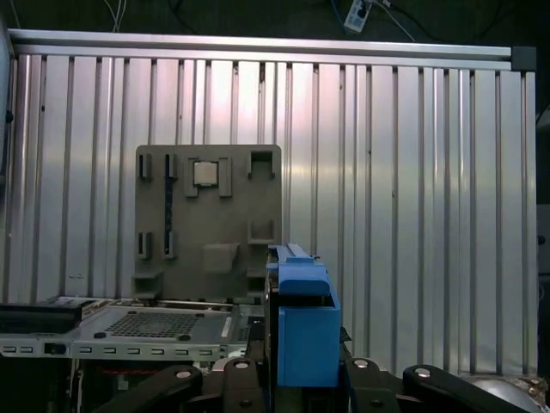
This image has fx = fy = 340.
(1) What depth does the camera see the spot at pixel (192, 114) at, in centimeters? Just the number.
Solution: 50
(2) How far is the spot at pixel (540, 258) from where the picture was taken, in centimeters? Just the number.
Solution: 97
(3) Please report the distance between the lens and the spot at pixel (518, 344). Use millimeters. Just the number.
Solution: 499
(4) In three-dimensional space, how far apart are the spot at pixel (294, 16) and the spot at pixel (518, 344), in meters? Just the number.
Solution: 1.32
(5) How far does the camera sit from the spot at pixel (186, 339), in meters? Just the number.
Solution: 0.33
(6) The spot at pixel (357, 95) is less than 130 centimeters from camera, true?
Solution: yes
